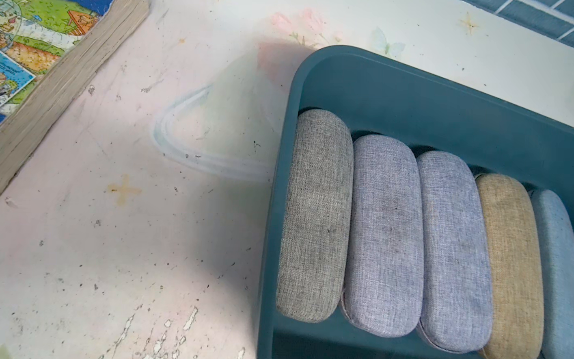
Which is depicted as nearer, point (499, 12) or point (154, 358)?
point (154, 358)

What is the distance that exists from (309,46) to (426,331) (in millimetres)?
271

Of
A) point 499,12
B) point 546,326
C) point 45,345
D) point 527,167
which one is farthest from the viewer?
point 499,12

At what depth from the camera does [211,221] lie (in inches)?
8.45

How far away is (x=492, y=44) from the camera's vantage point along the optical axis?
41.3 cm

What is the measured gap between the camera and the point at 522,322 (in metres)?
0.23

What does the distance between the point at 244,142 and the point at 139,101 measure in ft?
0.31

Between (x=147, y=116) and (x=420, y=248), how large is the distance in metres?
0.24

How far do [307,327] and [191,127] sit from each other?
18.4 centimetres

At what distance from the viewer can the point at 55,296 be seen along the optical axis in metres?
0.16

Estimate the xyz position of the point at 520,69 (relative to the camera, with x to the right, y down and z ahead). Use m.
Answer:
(0.304, -0.132, 0.414)

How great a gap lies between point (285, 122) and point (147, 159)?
11.9 cm

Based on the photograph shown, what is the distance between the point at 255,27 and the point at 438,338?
0.30 m

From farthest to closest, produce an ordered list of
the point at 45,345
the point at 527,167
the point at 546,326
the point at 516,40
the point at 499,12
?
the point at 499,12
the point at 516,40
the point at 527,167
the point at 546,326
the point at 45,345

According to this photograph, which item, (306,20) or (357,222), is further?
(306,20)

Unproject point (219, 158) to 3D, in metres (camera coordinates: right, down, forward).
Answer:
(-0.059, -0.016, 0.234)

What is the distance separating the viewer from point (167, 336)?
17.8 centimetres

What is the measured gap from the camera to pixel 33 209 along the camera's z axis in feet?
0.57

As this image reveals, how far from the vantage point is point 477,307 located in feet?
0.71

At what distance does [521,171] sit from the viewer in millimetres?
304

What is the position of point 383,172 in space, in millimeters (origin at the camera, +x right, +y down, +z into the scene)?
(77, -3, 237)

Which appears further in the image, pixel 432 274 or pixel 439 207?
pixel 439 207

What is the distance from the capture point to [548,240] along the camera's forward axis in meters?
0.26
